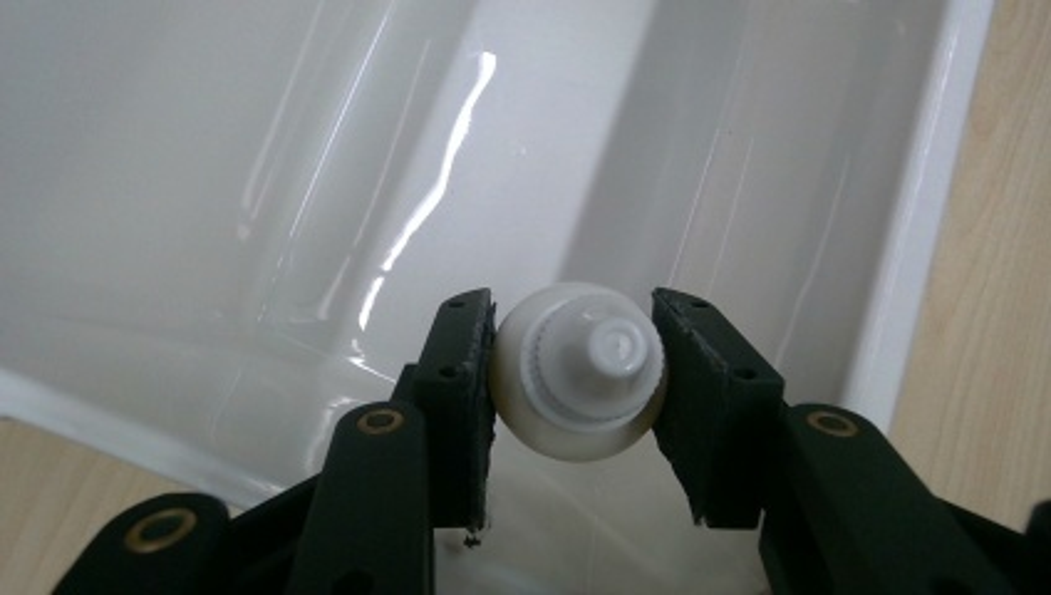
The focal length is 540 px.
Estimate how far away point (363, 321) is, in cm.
21.2
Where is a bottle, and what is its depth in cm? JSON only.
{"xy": [578, 353], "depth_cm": 7.9}
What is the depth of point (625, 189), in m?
0.22
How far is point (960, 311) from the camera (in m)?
0.20
